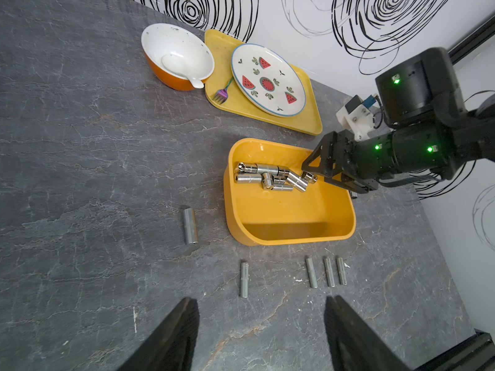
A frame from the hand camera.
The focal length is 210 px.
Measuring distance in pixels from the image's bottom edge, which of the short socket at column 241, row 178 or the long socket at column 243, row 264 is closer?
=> The long socket.
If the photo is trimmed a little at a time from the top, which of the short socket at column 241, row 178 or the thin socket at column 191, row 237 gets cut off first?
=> The short socket.
